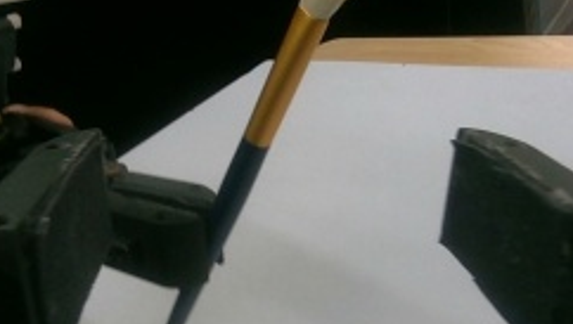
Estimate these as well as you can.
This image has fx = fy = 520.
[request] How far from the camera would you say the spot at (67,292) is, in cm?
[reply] I'd say 8.0 cm.
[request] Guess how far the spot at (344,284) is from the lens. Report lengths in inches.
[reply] I'd say 11.0 in.
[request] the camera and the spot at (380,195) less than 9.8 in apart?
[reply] no
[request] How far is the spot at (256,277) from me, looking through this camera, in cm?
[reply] Looks like 30.6 cm.
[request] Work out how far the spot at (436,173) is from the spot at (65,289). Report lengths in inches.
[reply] About 11.4 in apart.
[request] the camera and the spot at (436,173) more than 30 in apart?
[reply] no
